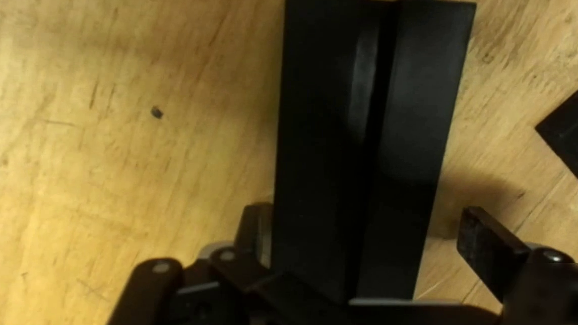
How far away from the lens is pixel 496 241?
0.13m

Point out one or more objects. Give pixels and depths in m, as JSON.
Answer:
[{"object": "grooved black block", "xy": [321, 110], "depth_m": 0.136}]

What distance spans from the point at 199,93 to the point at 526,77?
0.420 feet

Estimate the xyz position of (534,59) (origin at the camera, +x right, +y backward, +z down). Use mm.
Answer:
(95, -142, -40)

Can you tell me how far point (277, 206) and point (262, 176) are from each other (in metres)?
0.01

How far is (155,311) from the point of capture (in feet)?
0.29

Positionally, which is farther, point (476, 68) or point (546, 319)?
point (476, 68)

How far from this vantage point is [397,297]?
163 mm

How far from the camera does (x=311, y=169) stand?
0.472ft

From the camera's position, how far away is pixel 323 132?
139mm

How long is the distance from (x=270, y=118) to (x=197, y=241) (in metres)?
0.07

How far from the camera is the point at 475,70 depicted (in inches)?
5.64

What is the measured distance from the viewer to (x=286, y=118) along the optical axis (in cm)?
13.7

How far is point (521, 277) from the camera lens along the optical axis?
0.313 feet

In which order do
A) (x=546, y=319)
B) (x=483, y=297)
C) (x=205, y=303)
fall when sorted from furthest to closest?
(x=483, y=297) → (x=205, y=303) → (x=546, y=319)

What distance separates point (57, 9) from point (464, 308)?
6.35 inches

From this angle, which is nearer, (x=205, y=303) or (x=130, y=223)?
(x=205, y=303)

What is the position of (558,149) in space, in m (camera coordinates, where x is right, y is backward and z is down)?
(0.109, -0.149, -0.005)
